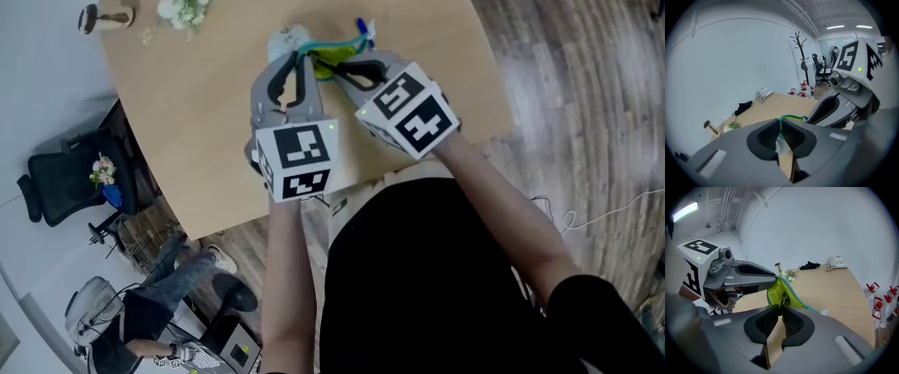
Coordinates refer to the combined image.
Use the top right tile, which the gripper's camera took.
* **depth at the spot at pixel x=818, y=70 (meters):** 1.62
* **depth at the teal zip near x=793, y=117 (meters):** 0.14
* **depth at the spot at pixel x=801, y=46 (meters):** 1.08
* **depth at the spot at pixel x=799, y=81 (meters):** 1.52
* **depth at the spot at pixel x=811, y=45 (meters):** 2.04
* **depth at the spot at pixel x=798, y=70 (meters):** 1.47
